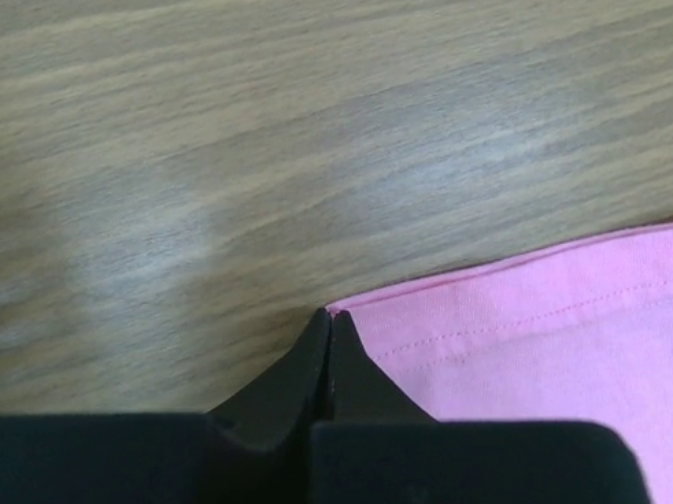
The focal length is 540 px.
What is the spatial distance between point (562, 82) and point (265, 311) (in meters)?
0.111

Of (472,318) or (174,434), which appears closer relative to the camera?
(174,434)

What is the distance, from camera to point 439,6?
150 millimetres

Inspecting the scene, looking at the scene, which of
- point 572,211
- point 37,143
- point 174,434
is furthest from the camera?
point 572,211

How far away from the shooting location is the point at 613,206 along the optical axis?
163mm

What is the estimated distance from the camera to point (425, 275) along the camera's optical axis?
0.157 m

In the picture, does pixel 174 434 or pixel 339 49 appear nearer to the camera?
pixel 174 434

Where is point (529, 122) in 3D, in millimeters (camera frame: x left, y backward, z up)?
(-57, -157, 38)

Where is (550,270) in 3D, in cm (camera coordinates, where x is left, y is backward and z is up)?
(-6.5, -16.1, -0.6)

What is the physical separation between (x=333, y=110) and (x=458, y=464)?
0.129 m

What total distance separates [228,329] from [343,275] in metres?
0.036

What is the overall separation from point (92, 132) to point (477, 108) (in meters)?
0.106

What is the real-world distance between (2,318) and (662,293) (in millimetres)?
192

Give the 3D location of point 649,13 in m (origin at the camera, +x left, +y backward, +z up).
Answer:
(-0.095, -0.159, 0.073)

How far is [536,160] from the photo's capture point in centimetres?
15.8

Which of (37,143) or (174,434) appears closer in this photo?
(174,434)

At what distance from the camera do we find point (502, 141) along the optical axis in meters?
0.157

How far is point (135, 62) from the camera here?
0.463 feet

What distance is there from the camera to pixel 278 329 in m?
0.153

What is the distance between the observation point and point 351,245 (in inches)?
6.04

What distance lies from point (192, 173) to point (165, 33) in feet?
0.121

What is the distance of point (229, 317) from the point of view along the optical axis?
5.93 inches

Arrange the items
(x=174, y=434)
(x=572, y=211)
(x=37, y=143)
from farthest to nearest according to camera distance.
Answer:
(x=572, y=211)
(x=37, y=143)
(x=174, y=434)
